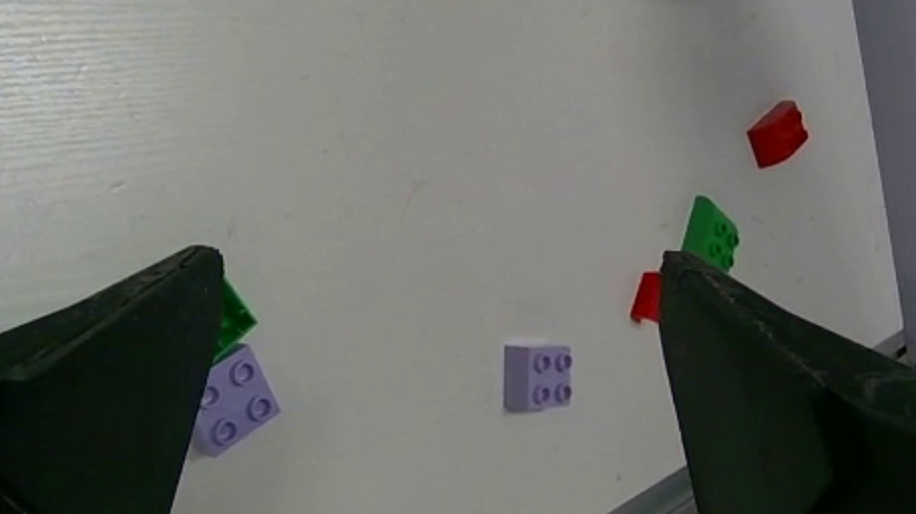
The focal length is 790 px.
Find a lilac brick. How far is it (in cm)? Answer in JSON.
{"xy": [535, 370], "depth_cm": 41.0}
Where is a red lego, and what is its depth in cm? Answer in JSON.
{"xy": [776, 135], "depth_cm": 59.7}
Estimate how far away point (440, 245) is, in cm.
40.2
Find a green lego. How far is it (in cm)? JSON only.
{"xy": [710, 231], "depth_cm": 53.1}
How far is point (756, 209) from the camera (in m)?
0.598
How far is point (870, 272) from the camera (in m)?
0.718
